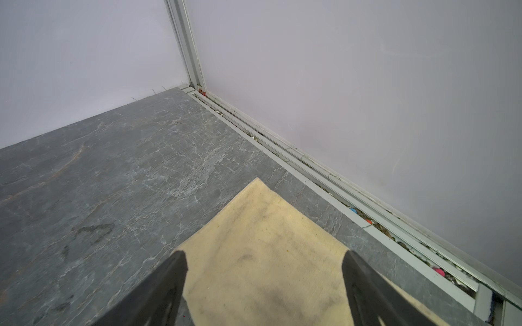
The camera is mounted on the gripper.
Input: Could you estimate how far the cream glove @ (262, 225) is from the fingertips of the gripper?
Output: The fingertips are 0.114 meters from the cream glove @ (262, 225).
